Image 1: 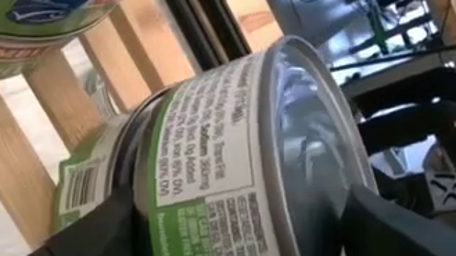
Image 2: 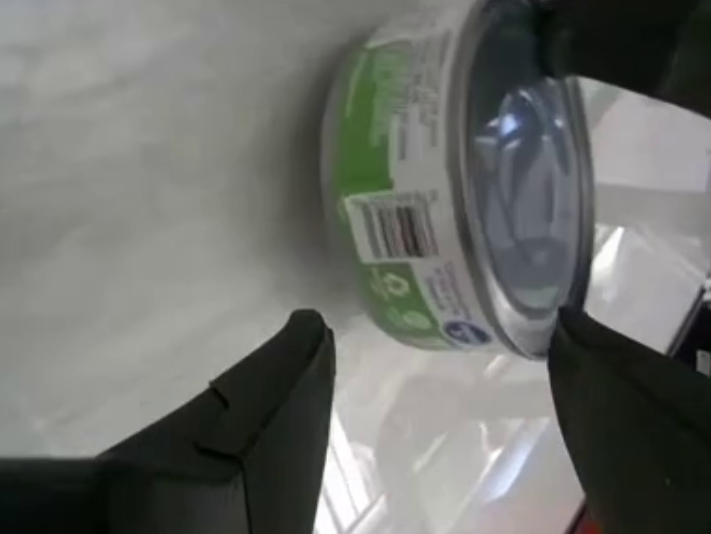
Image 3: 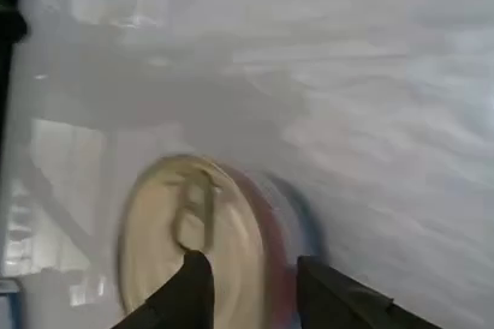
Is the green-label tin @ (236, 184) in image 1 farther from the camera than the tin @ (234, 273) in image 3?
No.
